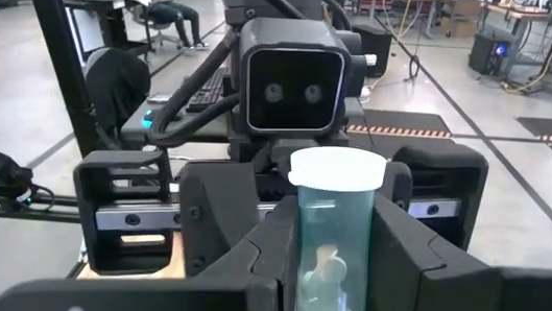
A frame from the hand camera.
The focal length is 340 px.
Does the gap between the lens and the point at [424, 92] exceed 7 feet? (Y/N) Y.
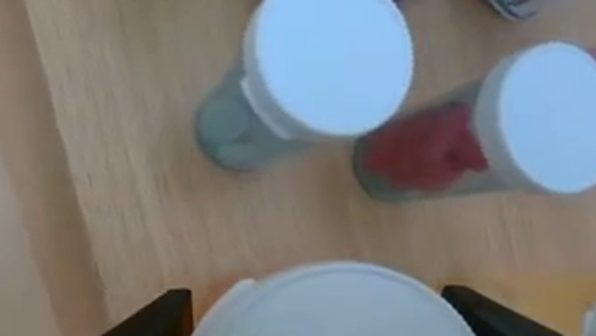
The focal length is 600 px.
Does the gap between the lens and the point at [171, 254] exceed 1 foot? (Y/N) N.
